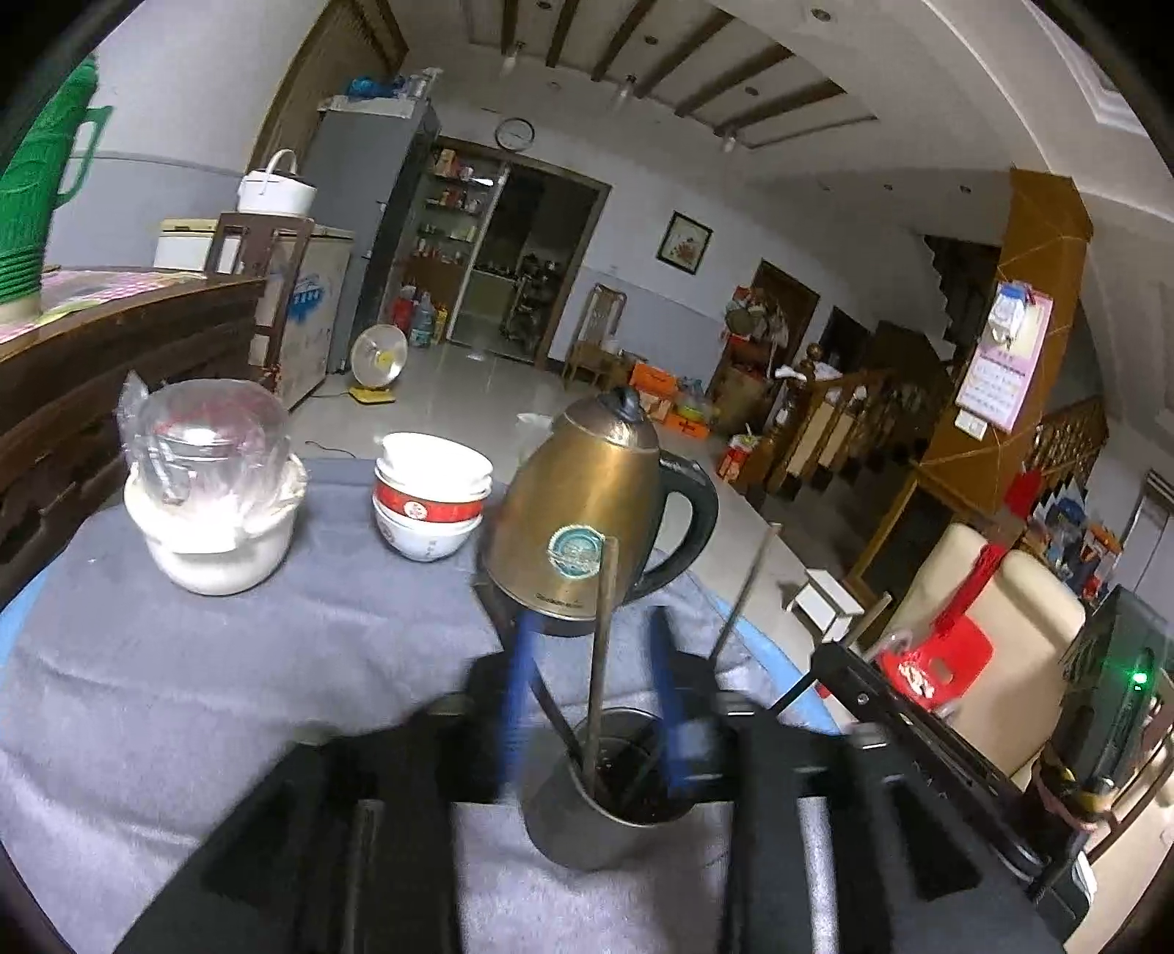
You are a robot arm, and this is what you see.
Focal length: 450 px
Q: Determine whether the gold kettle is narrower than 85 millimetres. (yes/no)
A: no
